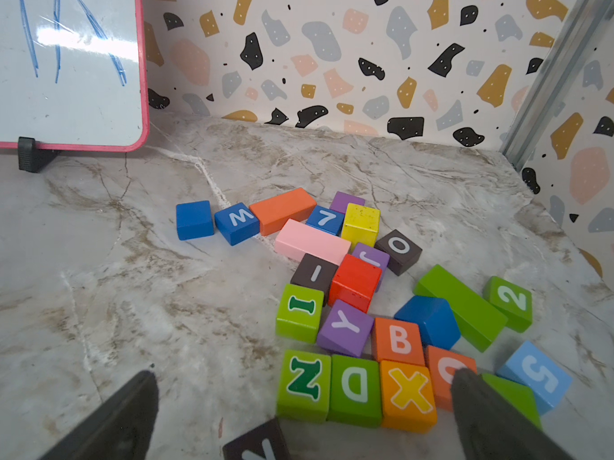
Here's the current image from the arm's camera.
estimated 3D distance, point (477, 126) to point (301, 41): 29.1 cm
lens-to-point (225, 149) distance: 37.4 cm
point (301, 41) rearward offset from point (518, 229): 8.7 cm
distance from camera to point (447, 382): 18.3 cm
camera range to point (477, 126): 45.8 cm
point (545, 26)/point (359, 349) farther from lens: point (545, 26)
